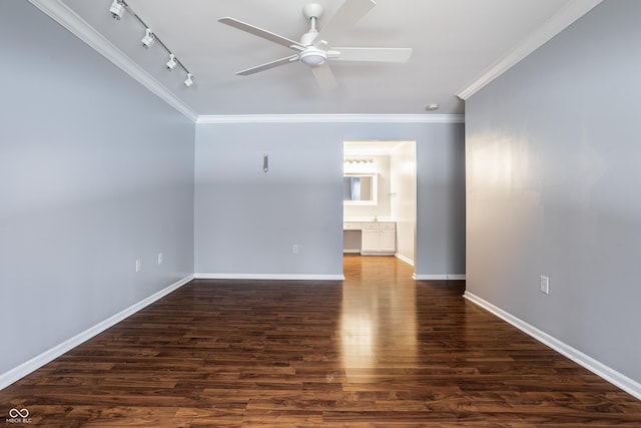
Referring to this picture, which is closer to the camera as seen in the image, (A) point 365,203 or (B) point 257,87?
(B) point 257,87

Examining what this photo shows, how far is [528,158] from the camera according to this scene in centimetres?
239

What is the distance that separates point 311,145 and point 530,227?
9.44ft

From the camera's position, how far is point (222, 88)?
3.30 metres

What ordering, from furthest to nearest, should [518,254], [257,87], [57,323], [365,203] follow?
[365,203]
[257,87]
[518,254]
[57,323]

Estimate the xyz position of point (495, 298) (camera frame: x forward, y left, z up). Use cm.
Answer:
(284, -174, -84)

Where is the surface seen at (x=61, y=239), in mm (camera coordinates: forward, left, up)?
(1989, 1807, -175)

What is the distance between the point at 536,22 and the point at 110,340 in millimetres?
4031

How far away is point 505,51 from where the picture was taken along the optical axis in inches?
98.8

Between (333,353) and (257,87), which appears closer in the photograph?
(333,353)

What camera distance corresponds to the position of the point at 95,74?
7.53 feet

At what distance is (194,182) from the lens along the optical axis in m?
4.26

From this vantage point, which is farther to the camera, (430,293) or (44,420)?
(430,293)

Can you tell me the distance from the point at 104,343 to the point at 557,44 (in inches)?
160

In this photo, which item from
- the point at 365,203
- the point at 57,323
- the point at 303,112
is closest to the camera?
the point at 57,323

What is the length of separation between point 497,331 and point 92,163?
3.60 m

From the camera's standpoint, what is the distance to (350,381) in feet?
5.59

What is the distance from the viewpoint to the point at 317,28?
7.08 feet

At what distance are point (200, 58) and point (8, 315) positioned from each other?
237 cm

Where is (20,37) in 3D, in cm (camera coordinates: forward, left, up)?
(170, 179, 105)

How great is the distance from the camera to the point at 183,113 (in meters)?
3.86

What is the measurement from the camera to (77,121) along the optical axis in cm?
212

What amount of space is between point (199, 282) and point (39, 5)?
10.5 feet
